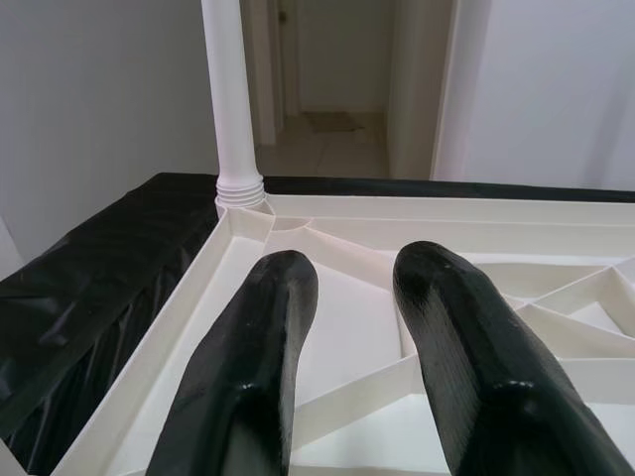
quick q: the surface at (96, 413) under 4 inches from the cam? No.
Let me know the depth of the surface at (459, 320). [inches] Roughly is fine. About 3 inches.
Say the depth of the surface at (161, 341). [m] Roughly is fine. About 0.25 metres.
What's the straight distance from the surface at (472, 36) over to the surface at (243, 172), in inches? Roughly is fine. About 19 inches.
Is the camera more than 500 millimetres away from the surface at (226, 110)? No.
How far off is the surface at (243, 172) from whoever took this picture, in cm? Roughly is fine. About 38 centimetres.
